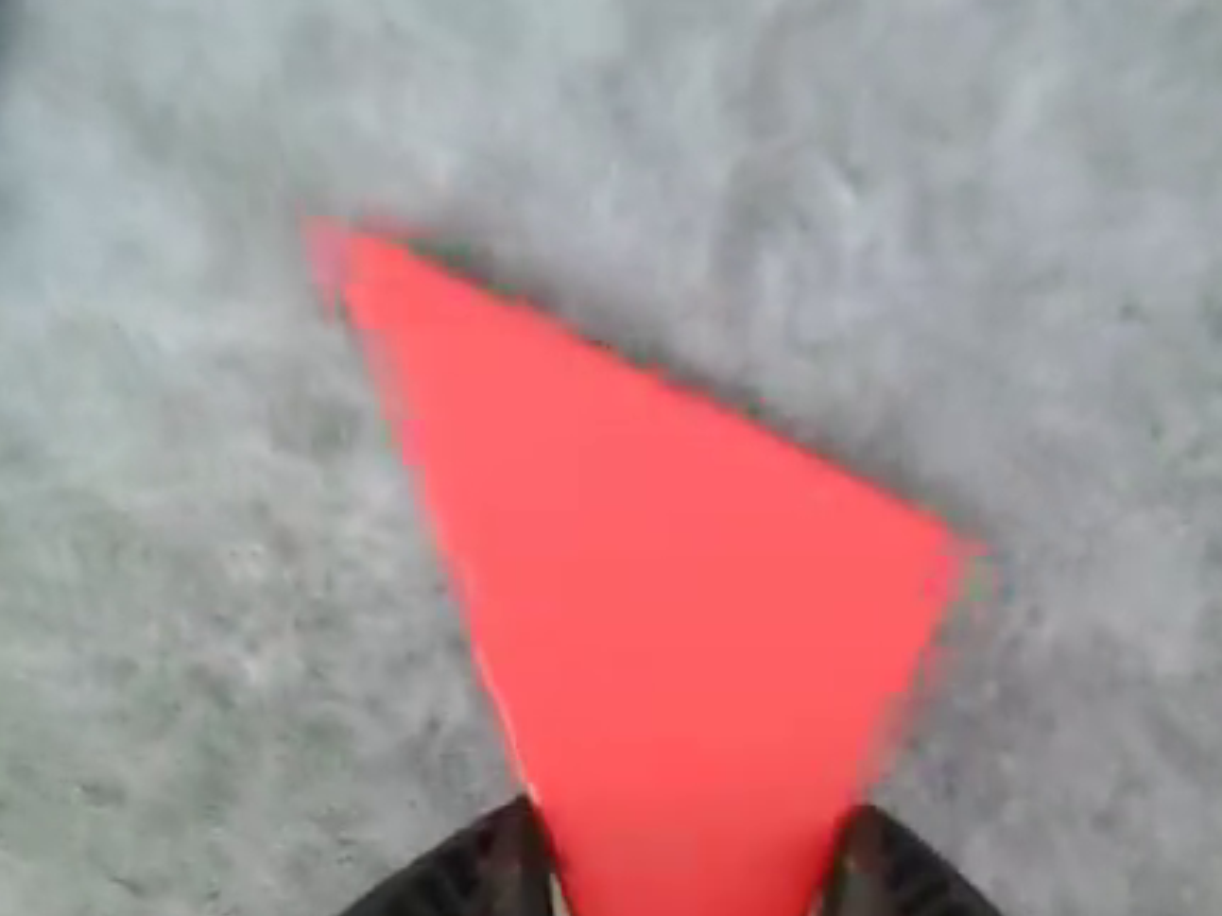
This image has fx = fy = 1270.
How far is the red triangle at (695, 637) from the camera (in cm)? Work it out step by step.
Actual size ≈ 5.0 cm
Edges: (499, 712), (954, 539)
Size in the image = √((954 − 499)² + (712 − 539)²) = 487 px
Depth = focal length × actual size ÷ size in the image = 1270 × 5.0 ÷ 487 = 13.0 cm
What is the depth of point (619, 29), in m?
0.116
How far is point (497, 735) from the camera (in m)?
0.154
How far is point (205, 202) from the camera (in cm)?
12.7
